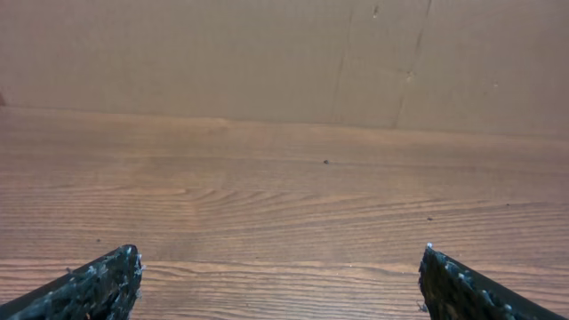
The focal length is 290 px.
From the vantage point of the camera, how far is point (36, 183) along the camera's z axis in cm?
37.9

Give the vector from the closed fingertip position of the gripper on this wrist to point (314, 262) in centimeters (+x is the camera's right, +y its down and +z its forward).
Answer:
(3.1, 7.4, 21.0)

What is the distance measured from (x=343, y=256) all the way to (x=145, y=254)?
20.9cm

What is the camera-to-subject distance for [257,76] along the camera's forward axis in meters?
0.578

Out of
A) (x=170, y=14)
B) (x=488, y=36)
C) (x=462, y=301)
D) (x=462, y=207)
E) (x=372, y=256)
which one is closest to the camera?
(x=462, y=301)

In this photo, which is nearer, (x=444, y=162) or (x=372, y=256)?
(x=372, y=256)

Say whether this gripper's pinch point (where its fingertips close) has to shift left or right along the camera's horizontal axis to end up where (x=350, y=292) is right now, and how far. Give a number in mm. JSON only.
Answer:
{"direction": "right", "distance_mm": 64}

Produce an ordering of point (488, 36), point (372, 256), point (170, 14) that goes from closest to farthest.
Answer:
point (372, 256)
point (170, 14)
point (488, 36)

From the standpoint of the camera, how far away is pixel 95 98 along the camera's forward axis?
0.581m

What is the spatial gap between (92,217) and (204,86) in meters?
0.335

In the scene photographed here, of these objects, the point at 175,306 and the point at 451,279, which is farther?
the point at 175,306

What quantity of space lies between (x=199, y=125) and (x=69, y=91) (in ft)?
0.886

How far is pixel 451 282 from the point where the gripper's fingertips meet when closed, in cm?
4.9

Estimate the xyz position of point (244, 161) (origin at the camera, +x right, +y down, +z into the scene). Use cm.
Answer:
(-6.8, 0.1, 47.1)

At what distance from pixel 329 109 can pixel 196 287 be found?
0.455m

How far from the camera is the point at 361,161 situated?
504 millimetres

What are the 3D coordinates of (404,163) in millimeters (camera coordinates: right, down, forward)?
(211, 5, 511)

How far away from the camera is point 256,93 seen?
0.596 metres

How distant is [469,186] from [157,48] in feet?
1.970

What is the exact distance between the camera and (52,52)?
1.758ft

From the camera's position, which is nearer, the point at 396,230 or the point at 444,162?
the point at 396,230

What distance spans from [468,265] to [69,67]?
2.381 ft

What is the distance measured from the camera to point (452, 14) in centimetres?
54.3

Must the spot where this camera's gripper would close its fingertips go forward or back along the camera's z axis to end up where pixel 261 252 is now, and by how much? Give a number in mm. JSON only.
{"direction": "forward", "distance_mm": 217}

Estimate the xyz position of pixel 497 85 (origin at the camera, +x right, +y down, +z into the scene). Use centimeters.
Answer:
(45.6, -16.1, 61.6)

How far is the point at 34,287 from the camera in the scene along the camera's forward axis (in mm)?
255

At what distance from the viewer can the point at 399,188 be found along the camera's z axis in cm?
44.0
